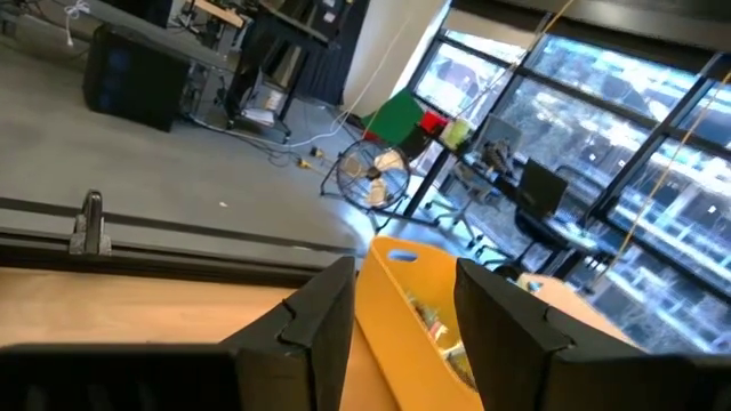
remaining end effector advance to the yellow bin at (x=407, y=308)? approximately 7.1in
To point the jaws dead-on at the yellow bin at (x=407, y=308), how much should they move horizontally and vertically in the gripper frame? right: 0.9in, down: 5.5in
